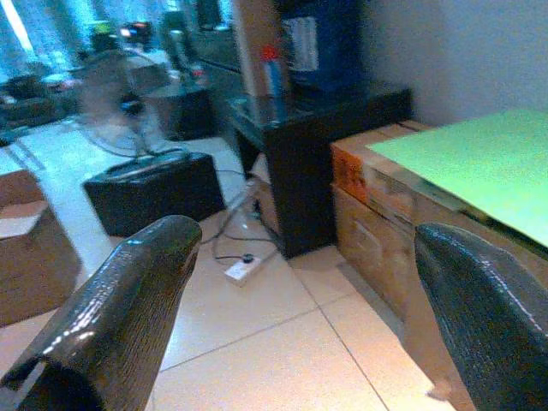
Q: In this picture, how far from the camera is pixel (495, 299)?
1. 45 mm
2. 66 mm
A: 2
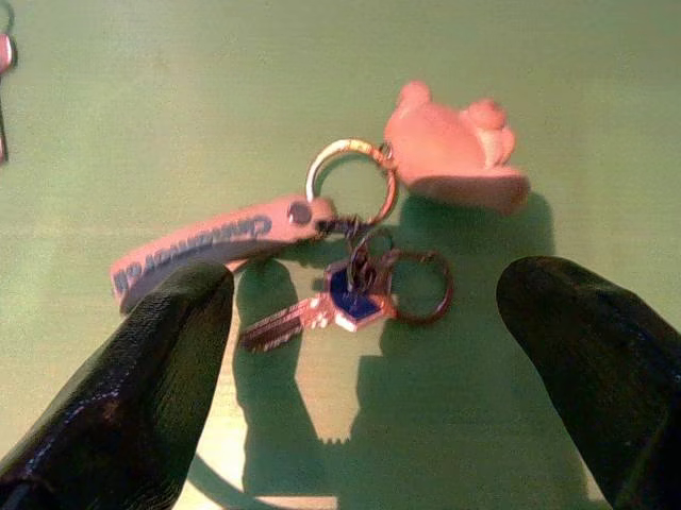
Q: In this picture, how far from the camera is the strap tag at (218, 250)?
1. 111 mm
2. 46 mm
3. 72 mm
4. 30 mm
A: 1
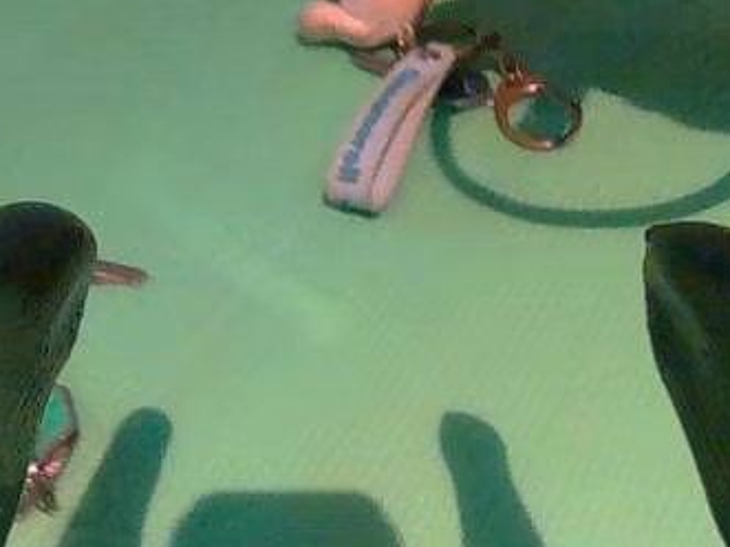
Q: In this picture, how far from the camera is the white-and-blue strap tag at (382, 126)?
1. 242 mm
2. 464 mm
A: 1
